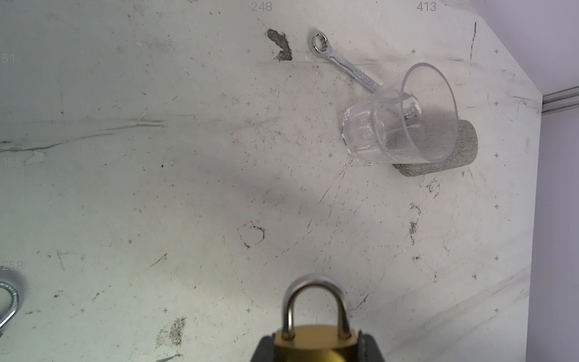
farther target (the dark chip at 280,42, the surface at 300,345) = dark chip at 280,42
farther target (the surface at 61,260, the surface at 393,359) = surface at 393,359
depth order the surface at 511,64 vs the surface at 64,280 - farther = surface at 511,64
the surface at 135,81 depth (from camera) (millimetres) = 233
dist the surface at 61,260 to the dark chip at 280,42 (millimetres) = 235
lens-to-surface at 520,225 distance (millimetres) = 516
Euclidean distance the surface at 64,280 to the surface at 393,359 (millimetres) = 318
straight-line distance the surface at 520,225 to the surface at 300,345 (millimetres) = 603
